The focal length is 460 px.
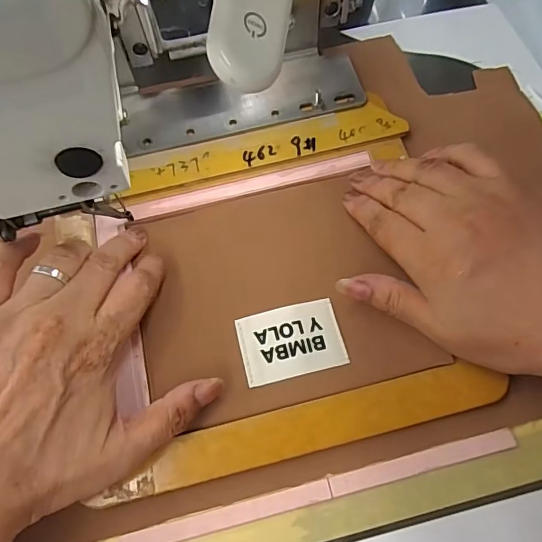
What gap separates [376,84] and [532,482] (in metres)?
0.270

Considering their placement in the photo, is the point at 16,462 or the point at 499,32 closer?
the point at 16,462

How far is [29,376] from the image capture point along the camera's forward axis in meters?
0.210

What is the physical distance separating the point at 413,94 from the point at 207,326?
8.79 inches

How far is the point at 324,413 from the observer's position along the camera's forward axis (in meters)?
0.243

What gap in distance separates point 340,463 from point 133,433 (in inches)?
4.22

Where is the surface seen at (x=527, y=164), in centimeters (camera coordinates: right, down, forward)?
(17.4, -7.2, 30.9)

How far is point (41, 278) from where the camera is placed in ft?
0.749

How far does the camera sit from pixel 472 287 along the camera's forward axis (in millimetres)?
222

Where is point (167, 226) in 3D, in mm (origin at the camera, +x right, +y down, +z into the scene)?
(-68, -29, 299)

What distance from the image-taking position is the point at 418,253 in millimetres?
236

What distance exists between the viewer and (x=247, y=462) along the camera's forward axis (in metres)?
0.240

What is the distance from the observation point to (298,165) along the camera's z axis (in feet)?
1.009

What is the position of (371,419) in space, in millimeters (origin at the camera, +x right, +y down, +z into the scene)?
(53, 79, 241)

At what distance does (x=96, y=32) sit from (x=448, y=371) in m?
0.228

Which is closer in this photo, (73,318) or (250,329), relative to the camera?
(73,318)

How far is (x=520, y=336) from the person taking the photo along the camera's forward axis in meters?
0.215

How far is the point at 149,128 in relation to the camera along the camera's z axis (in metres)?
0.315

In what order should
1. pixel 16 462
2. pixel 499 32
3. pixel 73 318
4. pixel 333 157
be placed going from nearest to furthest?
pixel 16 462
pixel 73 318
pixel 333 157
pixel 499 32

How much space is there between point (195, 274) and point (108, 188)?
89 millimetres

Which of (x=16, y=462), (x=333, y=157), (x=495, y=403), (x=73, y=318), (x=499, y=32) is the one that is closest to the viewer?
(x=16, y=462)

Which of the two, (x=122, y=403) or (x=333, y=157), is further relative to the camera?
(x=333, y=157)

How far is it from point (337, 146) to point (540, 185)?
0.445 ft
